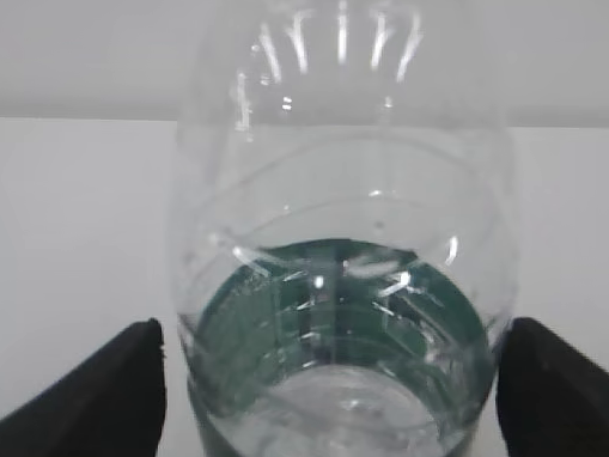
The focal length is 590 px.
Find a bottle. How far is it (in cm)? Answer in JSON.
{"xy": [299, 148], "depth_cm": 33.3}
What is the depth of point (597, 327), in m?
0.223
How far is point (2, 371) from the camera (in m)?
0.211
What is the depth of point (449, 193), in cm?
29.6
